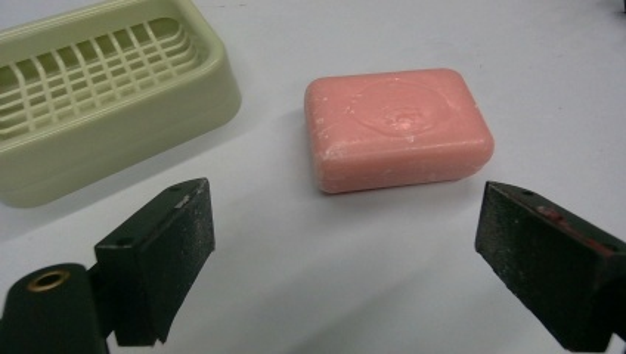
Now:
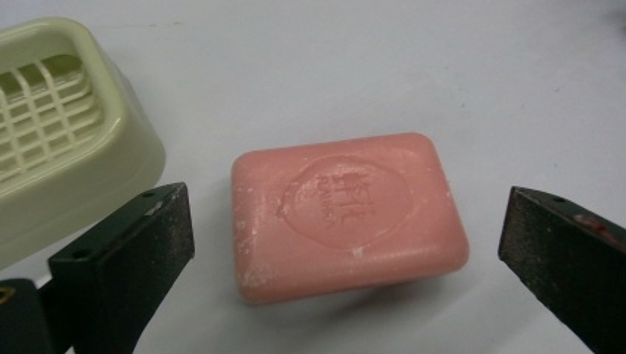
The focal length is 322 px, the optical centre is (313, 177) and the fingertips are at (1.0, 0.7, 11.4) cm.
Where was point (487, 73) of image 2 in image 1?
[500, 43]
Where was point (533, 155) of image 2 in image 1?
[541, 100]
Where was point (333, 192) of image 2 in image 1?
[388, 102]
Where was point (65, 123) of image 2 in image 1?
[169, 64]
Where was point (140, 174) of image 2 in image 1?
[226, 105]
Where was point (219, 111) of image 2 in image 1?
[282, 66]
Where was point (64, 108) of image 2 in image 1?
[166, 55]
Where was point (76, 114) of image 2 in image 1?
[177, 58]
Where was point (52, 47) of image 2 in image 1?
[157, 12]
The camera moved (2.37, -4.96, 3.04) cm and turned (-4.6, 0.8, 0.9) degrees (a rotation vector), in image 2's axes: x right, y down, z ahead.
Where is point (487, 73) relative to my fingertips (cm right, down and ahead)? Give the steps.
Same point in image 1: (500, 43)
Lens distortion: small
Corrected for the turn = (500, 43) rotated by (4.6, -0.8, -0.9) degrees = (499, 10)
Parallax in y = 10 - 73 = -63 px
Pixels from centre = 10 - 177 = -167 px
Depth = (focal length * move down - pixels from centre * move ahead) / parallax = (322 * (-4.96) - (-167) * 3.04) / (-63) = (-1597.12 - (-507.68)) / (-63) = -1089.44 / (-63) = 17.3 cm
Right of the camera ~ 9.5 cm
Down from the camera ~ -5.7 cm
From the fingertips = (right, down, depth) - fingertips = (9.5, -5.7, 17.3) - (1.0, 0.7, 11.4) = (8.5, -6.4, 5.9) cm
Between the fingers? no
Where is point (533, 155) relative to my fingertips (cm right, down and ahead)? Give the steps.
Same point in image 1: (541, 100)
Lens distortion: small
Corrected for the turn = (541, 100) rotated by (4.6, -0.8, -0.9) degrees = (538, 69)
Parallax in y = 69 - 155 = -86 px
Pixels from centre = 69 - 177 = -108 px
Depth = (focal length * move down - pixels from centre * move ahead) / parallax = (322 * (-4.96) - (-108) * 3.04) / (-86) = (-1597.12 - (-328.32)) / (-86) = -1268.8 / (-86) = 14.8 cm
Right of the camera ~ 10.3 cm
Down from the camera ~ -1.0 cm
From the fingertips = (right, down, depth) - fingertips = (10.3, -1.0, 14.8) - (1.0, 0.7, 11.4) = (9.3, -1.7, 3.4) cm
Between the fingers? no
